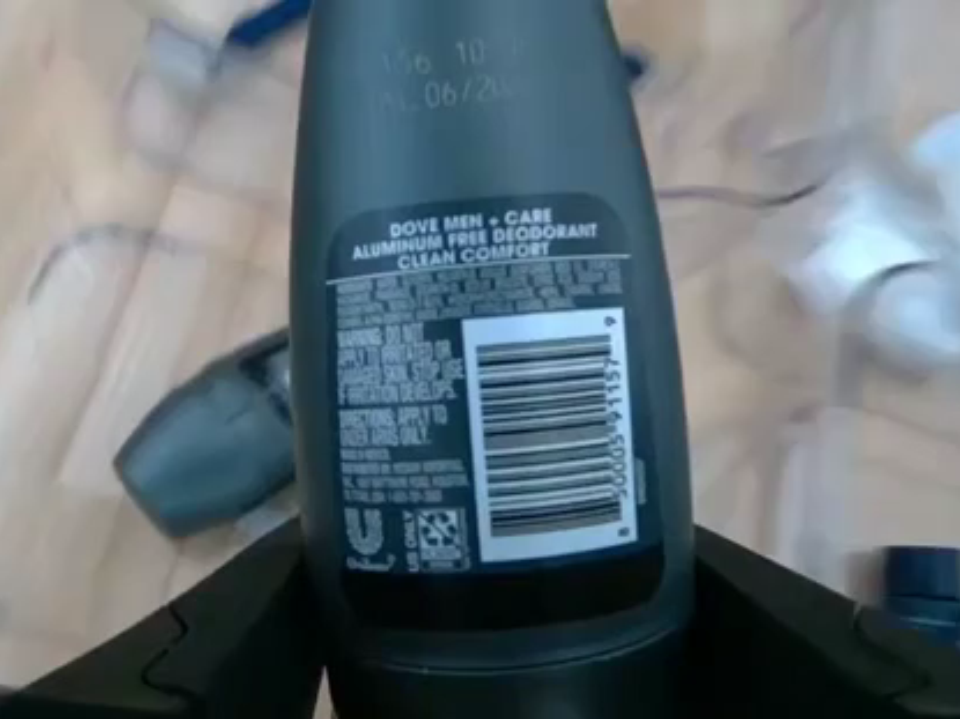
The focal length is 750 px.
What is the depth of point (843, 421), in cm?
31.4
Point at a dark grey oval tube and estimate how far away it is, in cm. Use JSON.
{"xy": [493, 472], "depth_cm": 6.9}
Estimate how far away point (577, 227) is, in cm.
7.1
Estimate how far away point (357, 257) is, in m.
0.07
